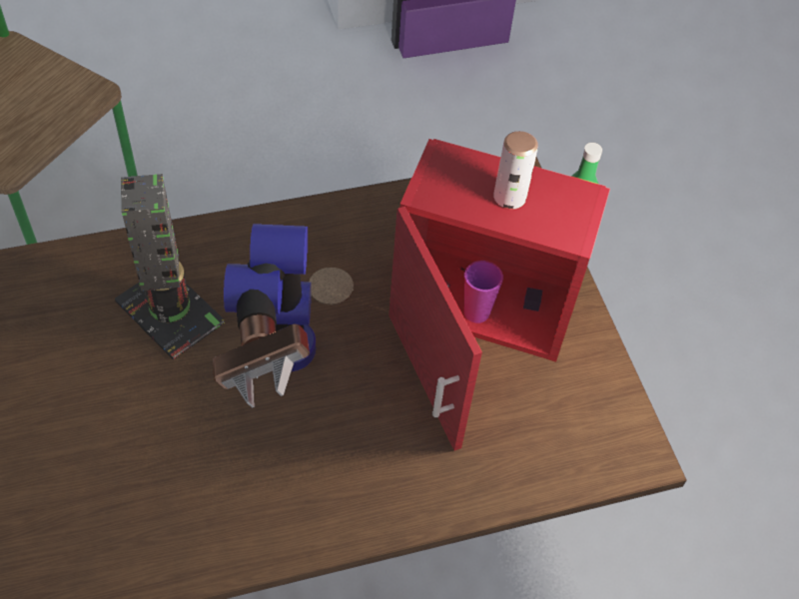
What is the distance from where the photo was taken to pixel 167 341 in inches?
75.62

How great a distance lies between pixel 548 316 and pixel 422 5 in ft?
5.749

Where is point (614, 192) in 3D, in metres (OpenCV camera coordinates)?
(0.661, -0.330, 3.281)

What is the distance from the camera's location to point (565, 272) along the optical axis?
1988mm

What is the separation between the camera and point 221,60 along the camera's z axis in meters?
3.526

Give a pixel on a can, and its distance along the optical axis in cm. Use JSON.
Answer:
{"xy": [515, 169], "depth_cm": 166.2}

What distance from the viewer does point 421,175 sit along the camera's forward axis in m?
1.777

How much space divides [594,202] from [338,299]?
1.717 ft

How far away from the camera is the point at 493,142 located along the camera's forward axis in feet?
11.077

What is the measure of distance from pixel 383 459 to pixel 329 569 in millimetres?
210

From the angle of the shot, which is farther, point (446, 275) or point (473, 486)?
point (446, 275)

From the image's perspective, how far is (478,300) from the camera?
190.3 centimetres

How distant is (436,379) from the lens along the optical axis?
180.6cm

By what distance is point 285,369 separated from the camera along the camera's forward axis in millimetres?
1504

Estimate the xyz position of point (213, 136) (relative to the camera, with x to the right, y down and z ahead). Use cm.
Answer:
(-58.1, -50.9, 332.9)

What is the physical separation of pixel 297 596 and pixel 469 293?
1001mm

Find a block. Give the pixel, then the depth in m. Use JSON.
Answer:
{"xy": [532, 299], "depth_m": 1.974}

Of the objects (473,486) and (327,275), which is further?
(327,275)

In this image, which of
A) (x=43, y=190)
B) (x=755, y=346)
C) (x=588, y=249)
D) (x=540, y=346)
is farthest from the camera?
(x=43, y=190)
